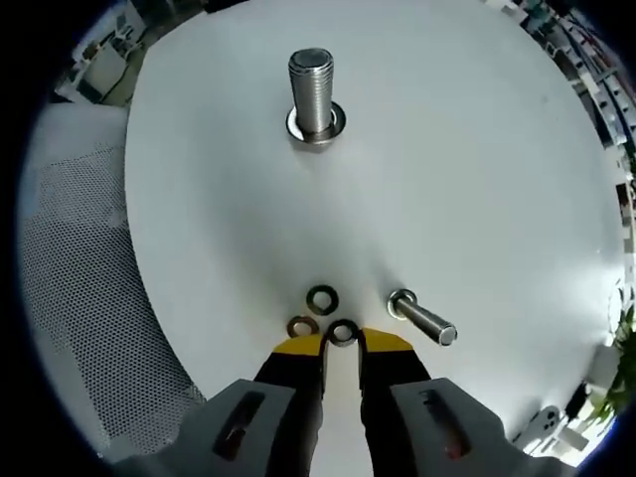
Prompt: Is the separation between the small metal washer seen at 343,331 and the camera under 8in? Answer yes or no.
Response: Yes.

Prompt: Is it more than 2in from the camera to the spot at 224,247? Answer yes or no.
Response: Yes.

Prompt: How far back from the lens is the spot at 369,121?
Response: About 5.2in.

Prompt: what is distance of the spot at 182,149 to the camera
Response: About 4.9in.

